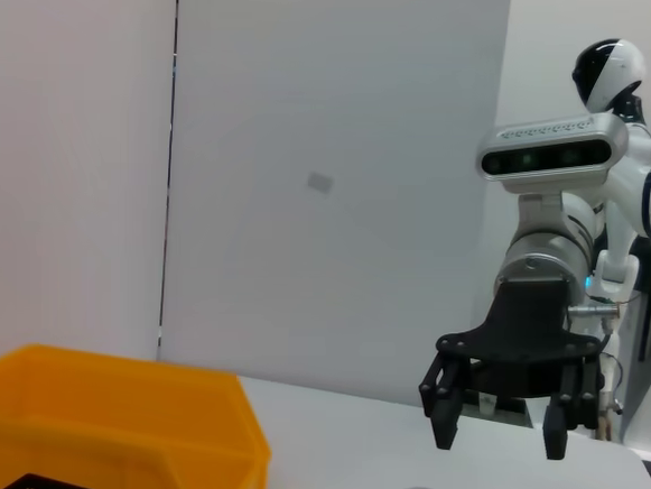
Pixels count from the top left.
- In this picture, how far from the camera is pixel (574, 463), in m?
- Approximately 0.709m
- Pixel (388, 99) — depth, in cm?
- Approximately 79.6cm
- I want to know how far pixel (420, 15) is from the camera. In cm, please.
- Approximately 77.9cm
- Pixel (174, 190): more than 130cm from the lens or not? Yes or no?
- No
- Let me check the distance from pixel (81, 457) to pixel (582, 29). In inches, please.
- Approximately 88.9in
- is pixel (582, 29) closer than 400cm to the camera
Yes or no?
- Yes
